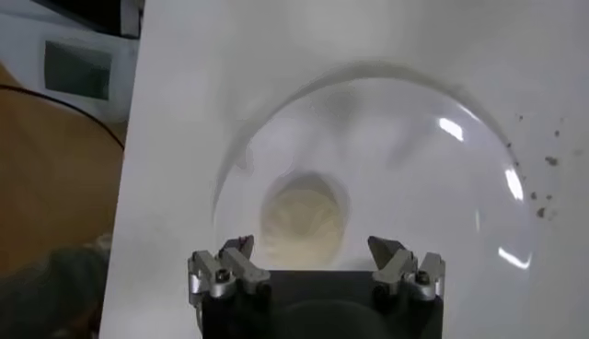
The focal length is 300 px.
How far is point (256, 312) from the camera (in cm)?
13.2
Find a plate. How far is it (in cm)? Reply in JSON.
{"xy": [414, 164], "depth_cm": 31.0}
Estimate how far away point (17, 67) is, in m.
0.769
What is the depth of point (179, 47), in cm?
30.0
